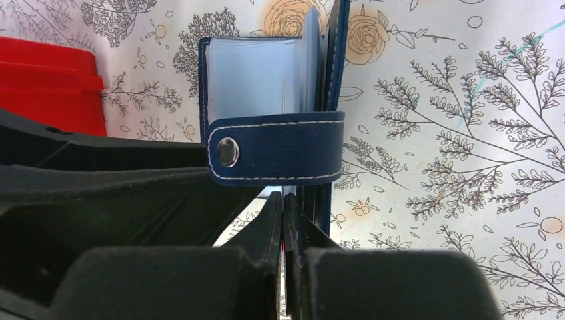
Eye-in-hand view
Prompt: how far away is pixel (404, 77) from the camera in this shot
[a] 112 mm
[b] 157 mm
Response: [b] 157 mm

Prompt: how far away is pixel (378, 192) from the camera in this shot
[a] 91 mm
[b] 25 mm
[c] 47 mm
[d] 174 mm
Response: [d] 174 mm

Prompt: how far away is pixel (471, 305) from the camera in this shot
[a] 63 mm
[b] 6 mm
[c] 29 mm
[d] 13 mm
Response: [c] 29 mm

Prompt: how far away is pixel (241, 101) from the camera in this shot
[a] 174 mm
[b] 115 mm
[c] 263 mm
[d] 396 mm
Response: [a] 174 mm

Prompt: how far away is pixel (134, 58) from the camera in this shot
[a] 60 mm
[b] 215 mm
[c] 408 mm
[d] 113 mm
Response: [b] 215 mm

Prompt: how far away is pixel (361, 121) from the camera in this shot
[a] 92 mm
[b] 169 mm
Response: [b] 169 mm

